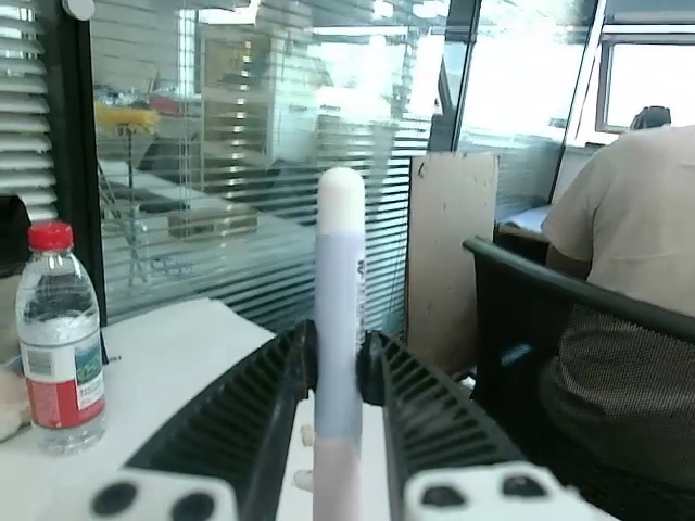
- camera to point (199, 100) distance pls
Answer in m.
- 0.78 meters
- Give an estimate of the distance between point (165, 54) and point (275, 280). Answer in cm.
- 46 centimeters
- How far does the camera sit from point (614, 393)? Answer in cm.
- 67 centimeters
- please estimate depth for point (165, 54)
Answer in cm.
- 72 centimeters
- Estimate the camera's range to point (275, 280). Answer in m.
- 1.01 meters
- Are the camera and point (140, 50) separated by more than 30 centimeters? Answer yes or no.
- Yes
